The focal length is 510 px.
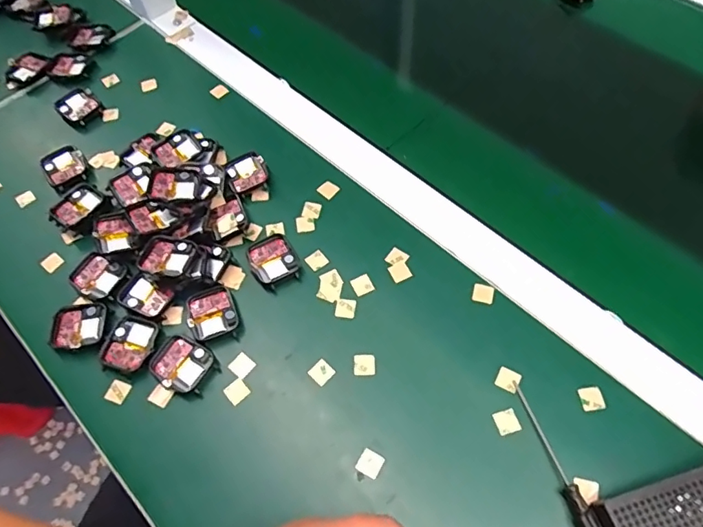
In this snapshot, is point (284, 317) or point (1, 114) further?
point (1, 114)

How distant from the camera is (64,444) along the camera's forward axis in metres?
1.073

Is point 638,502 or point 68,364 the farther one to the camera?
point 68,364

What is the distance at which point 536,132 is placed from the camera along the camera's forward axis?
701 mm

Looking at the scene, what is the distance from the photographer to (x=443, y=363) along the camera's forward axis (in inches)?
15.23

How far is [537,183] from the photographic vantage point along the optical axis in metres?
0.461

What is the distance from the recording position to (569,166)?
745 mm

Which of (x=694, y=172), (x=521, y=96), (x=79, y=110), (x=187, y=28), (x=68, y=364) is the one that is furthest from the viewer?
(x=694, y=172)

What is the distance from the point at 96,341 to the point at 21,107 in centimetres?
30.7

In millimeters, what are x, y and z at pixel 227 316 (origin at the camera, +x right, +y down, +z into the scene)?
(-98, 42, 404)

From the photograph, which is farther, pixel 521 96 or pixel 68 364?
pixel 521 96

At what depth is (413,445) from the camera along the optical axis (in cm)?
36.0

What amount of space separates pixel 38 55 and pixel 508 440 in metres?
0.608

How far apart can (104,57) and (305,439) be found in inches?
18.68

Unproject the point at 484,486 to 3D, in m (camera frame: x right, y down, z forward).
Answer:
(0.089, 0.150, 0.346)

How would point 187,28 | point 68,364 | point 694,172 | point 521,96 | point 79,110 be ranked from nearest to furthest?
point 68,364
point 79,110
point 187,28
point 521,96
point 694,172

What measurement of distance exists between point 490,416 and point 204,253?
0.842ft

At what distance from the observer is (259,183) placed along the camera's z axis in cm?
46.3

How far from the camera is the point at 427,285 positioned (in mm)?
419

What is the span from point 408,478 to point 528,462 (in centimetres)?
8.2

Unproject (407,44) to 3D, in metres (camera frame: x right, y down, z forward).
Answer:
(0.109, -0.427, 1.005)

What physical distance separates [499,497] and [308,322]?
18.4 cm

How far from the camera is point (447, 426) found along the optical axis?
365 millimetres
